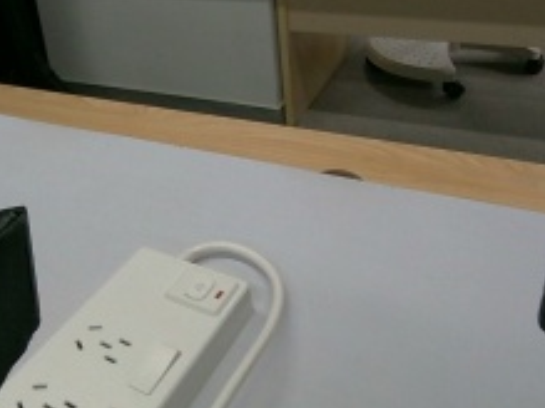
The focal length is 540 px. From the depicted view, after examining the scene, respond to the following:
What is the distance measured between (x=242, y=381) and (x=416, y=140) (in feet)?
4.872

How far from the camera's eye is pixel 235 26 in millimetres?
1585

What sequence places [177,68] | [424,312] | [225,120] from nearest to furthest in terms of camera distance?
1. [424,312]
2. [225,120]
3. [177,68]

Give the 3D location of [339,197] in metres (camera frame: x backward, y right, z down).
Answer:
(-0.433, 0.053, -0.005)

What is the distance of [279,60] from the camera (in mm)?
1607

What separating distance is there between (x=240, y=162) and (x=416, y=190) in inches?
6.06

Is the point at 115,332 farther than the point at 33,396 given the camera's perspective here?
Yes

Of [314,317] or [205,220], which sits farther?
[205,220]

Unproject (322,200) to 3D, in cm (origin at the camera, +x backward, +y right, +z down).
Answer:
(-43.0, 3.9, -0.3)

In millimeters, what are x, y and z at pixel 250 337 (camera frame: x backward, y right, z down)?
(-330, -14, 80)

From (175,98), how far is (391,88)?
0.765 metres

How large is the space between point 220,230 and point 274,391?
0.476 feet

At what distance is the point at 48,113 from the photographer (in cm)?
63.2

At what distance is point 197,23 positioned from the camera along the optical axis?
5.322 feet

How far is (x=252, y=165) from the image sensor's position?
1.566 ft

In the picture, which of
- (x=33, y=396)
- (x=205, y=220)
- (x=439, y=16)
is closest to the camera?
(x=33, y=396)

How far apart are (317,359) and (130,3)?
1607 mm

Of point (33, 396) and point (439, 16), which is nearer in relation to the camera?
point (33, 396)

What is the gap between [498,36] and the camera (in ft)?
4.514

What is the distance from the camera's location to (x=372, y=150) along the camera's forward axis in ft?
1.712

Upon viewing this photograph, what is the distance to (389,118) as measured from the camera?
178.3cm

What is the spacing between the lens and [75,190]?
0.467 meters

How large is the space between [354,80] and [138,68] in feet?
2.580
